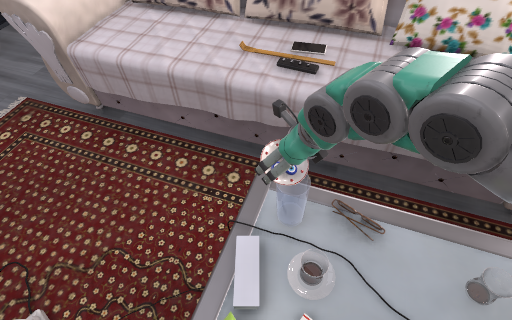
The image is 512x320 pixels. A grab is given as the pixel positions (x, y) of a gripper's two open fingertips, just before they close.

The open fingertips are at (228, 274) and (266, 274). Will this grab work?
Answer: Yes

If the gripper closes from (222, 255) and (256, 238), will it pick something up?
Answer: No

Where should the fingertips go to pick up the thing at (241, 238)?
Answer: [[231, 272], [263, 272]]

